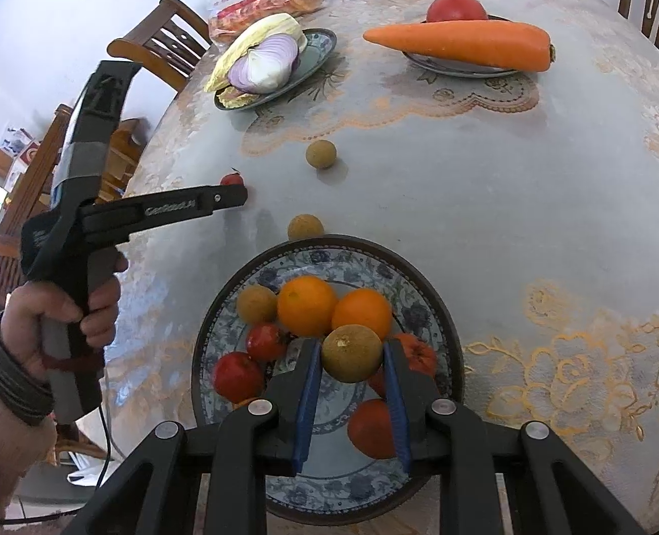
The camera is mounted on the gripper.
which one closer to camera, the spot at pixel (313,132) or the spot at pixel (514,337)? The spot at pixel (514,337)
In terms of distance from the camera, does the spot at pixel (192,481) exceed the spot at pixel (522,278)? Reply YES or NO. NO
Which is nearest the camera out of the spot at pixel (259,354) and the spot at pixel (319,90)? The spot at pixel (259,354)
